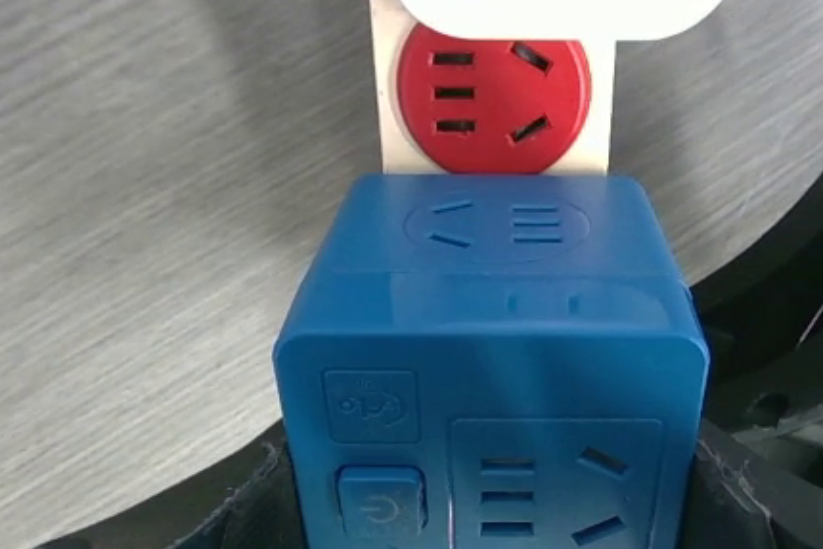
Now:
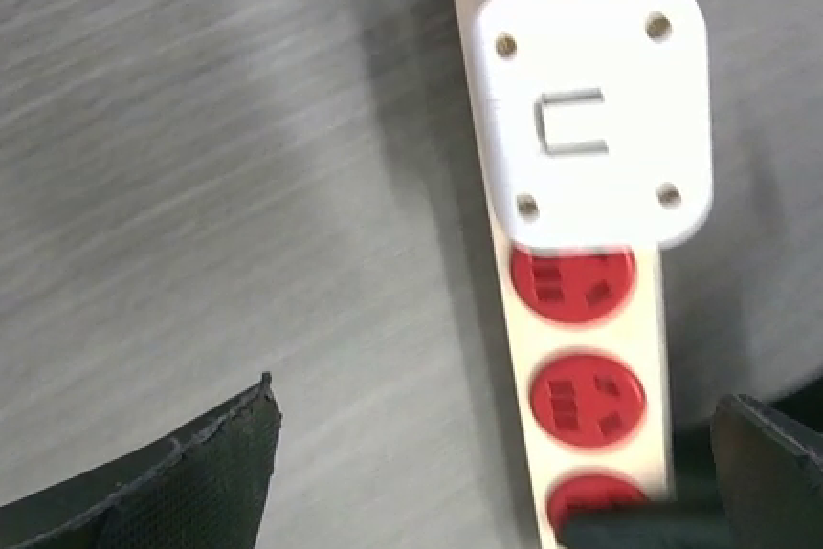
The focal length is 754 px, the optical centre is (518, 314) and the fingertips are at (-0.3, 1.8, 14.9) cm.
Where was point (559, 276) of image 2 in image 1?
[472, 93]
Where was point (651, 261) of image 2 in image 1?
[608, 69]
